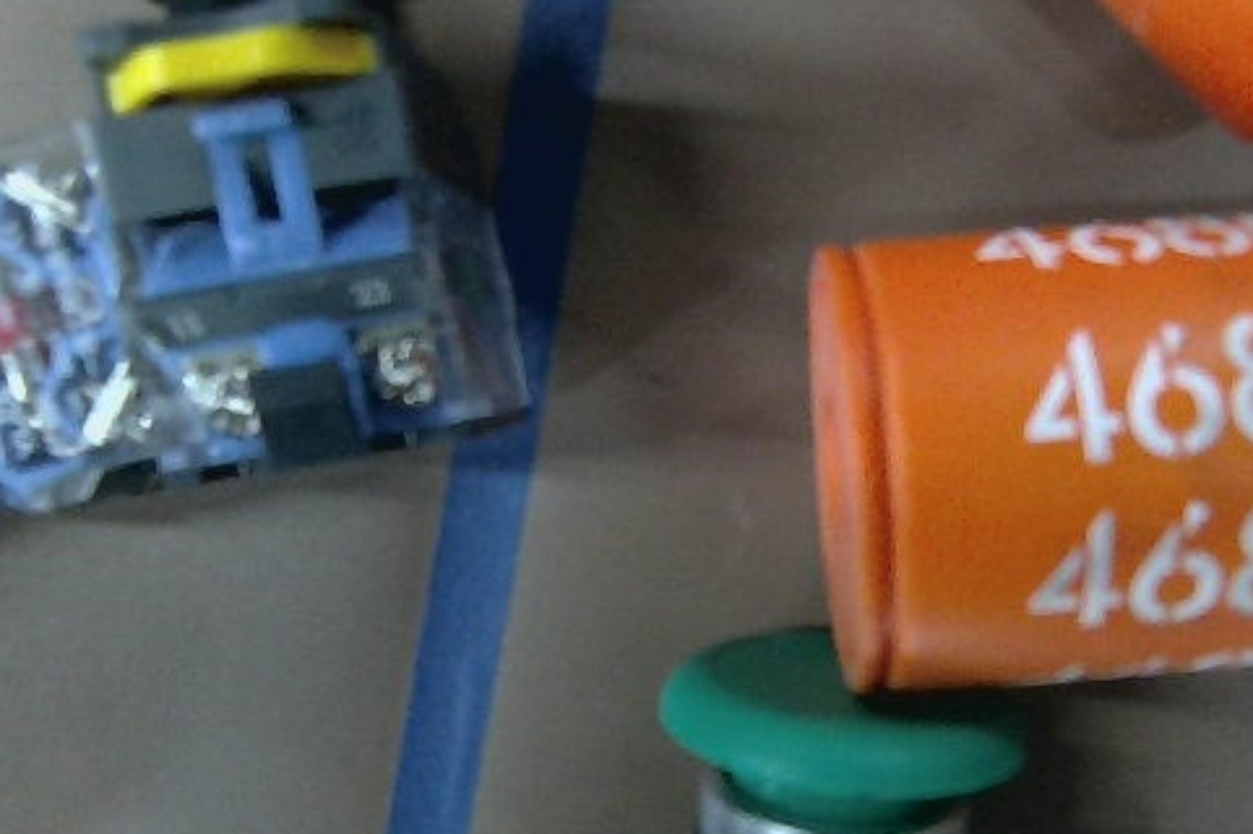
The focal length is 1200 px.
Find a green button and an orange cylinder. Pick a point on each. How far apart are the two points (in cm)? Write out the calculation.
Green button: at (829, 762), depth ≈ 11.3 cm
Orange cylinder: at (1165, 444), depth ≈ 10.2 cm
Gap in the image plane ≈ 4.1 cm
Depth gap = 11.3 - 10.2 = 1.1 cm
Straight-line distance = √(gap in the image plane² + depth gap²) = √(4.1² + 1.1²) = 4.2 cm
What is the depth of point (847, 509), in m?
0.111
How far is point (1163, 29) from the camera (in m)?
0.120
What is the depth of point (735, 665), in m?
0.129
